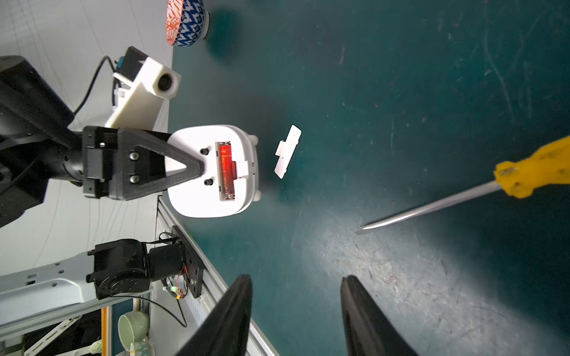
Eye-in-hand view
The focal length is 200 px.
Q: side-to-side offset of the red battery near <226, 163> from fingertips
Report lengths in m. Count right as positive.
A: -0.064
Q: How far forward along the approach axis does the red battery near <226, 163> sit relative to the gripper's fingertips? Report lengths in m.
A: 0.123
